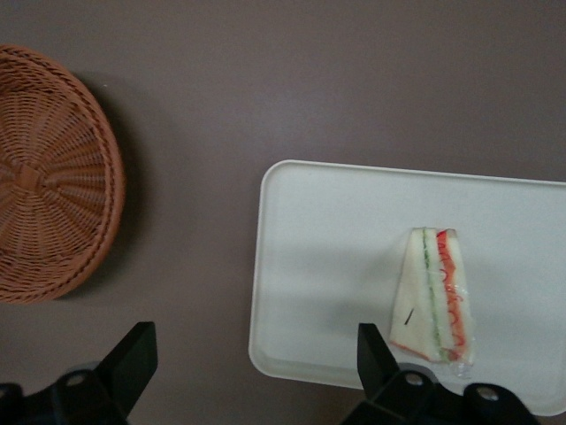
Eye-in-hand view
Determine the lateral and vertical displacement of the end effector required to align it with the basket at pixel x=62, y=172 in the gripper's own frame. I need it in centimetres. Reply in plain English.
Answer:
The sideways and vertical offset from the gripper's axis to the basket at pixel x=62, y=172 is 26.0 centimetres to the left and 6.4 centimetres up.
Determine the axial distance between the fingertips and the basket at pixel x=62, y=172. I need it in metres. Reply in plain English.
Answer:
The axial distance from the jaws to the basket at pixel x=62, y=172 is 0.270 metres.
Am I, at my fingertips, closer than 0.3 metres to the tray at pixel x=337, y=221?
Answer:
yep
